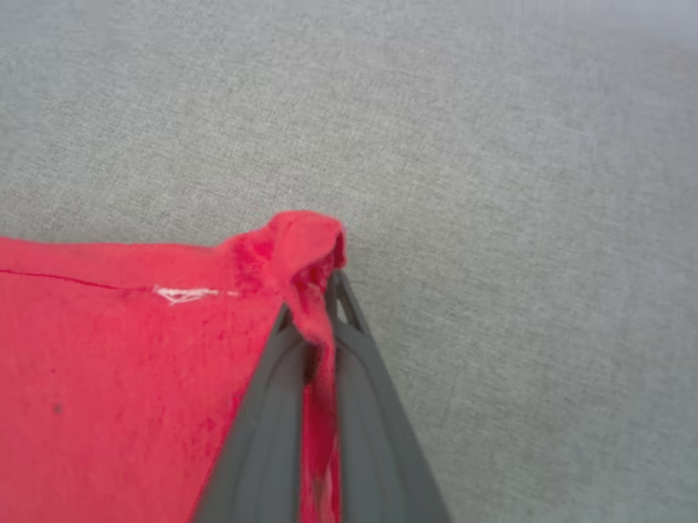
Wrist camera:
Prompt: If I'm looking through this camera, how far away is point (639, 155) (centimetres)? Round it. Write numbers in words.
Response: Nineteen centimetres.

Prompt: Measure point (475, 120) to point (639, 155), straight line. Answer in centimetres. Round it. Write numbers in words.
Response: Nine centimetres.

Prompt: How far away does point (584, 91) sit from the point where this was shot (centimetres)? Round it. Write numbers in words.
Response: Twenty centimetres.

